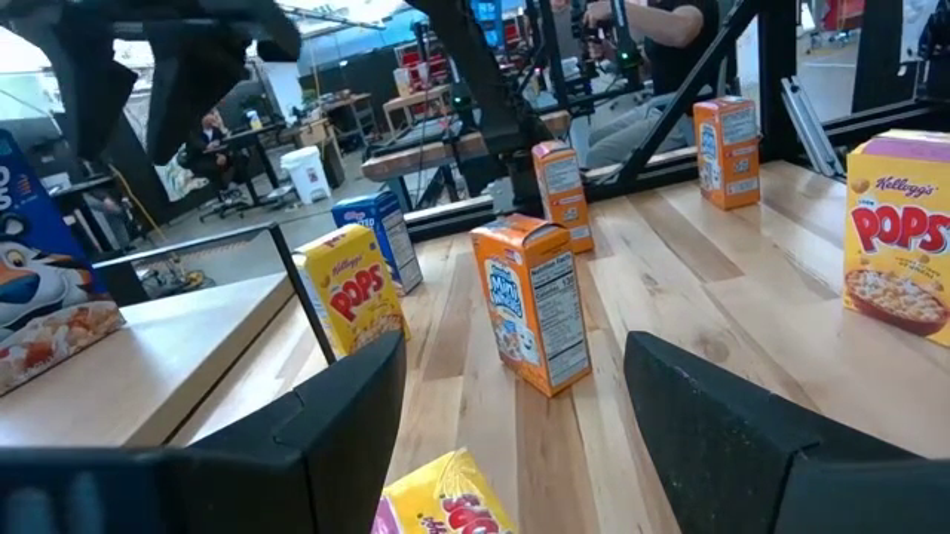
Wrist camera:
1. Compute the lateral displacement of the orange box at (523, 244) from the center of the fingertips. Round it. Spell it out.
Right by two centimetres
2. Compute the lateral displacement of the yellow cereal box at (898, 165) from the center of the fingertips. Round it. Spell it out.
Right by twenty-five centimetres
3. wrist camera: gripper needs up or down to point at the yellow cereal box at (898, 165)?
Up
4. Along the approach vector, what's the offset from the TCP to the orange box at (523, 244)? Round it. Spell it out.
Twenty-one centimetres
